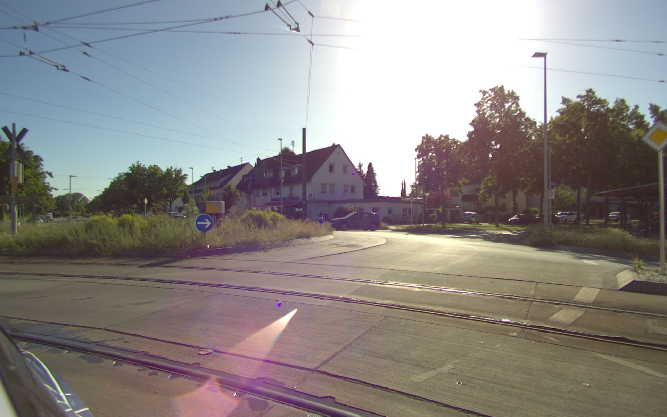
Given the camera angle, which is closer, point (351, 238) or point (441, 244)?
point (441, 244)

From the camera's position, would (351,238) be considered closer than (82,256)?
No

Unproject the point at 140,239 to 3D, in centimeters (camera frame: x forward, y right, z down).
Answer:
(1159, -628, 104)

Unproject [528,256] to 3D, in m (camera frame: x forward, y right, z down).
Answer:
(9.86, 5.70, 1.38)

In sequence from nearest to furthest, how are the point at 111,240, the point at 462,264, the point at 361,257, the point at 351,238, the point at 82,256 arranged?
the point at 462,264 → the point at 361,257 → the point at 82,256 → the point at 111,240 → the point at 351,238

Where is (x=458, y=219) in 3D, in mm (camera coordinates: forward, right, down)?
(51942, 19534, 1739)

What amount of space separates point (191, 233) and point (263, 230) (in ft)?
7.75

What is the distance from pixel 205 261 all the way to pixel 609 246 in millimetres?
13317

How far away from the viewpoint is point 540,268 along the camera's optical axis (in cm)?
786

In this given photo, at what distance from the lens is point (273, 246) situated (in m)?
12.2

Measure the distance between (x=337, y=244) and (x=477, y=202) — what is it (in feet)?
193

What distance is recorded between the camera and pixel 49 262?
384 inches

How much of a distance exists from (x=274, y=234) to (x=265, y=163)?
2082 inches

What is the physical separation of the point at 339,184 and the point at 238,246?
37.6 metres

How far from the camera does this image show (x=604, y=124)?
32.1m

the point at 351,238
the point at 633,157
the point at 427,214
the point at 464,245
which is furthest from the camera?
the point at 427,214

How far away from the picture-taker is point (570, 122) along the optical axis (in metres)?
34.2

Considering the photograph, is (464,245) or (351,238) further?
(351,238)

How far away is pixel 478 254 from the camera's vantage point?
10290mm

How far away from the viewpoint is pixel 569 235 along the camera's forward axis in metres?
14.1

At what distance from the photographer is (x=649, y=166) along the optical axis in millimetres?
37438

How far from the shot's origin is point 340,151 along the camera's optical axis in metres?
48.9

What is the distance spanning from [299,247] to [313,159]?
38797 mm
